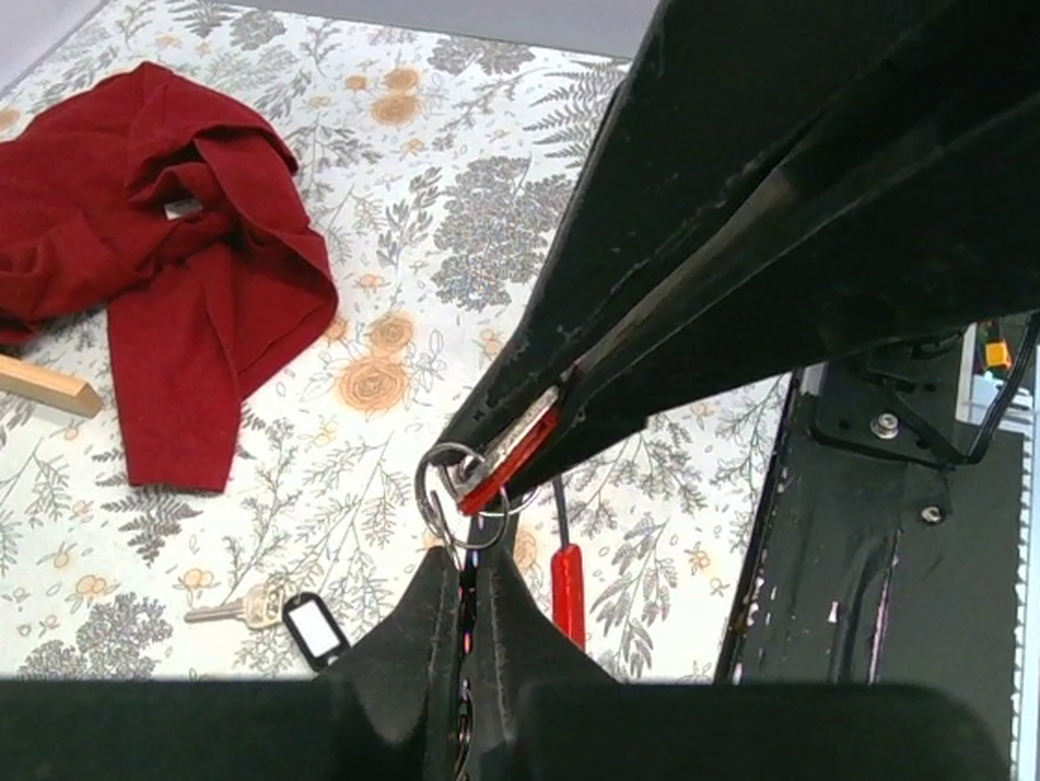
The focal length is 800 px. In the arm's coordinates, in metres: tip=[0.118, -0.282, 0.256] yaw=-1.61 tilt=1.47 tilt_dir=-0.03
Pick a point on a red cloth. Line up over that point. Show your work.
Red cloth: pixel (212, 279)
Going straight down, the gripper lands at: (474, 553)
Offset right in the image ≈ -0.198 m
Offset up in the image ≈ 0.323 m
Image right, in the arm's axes = (cos(yaw), sin(yaw)) = (cos(-1.61), sin(-1.61)) = (-0.039, -0.999)
Image up, in the arm's axes = (-sin(yaw), cos(yaw)) = (0.999, -0.039)
Move = offset right × image right + offset up × image up = -0.198 × (-0.039, -0.999) + 0.323 × (0.999, -0.039) = (0.330, 0.185) m
Target = tip + move = (0.118, -0.282) + (0.330, 0.185) = (0.448, -0.097) m
Distance to move = √(0.330² + 0.185²) = 0.378 m
Lined up before moving (within 0.02 m)? 0.378 ≥ 0.02, so no
